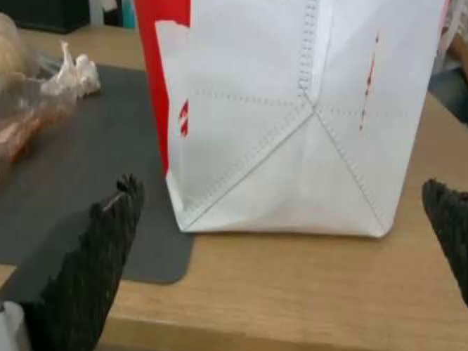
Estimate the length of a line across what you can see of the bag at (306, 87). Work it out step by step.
Actual span ≈ 23.4 cm
Edges: (150, 87), (426, 87)
Apparent span = 426 - 150 = 276 px
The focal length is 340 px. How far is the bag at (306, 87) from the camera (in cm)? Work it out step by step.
Distance = focal length * actual span / apparent span = 340 * 23.4 / 276 = 28.8 cm
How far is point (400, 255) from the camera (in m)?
0.31
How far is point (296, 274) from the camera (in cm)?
28.3
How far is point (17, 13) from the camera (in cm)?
69.2
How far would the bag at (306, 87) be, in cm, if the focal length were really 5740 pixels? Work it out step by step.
Distance = focal length * actual span / apparent span = 5740 * 23.4 / 276 = 486.7 cm
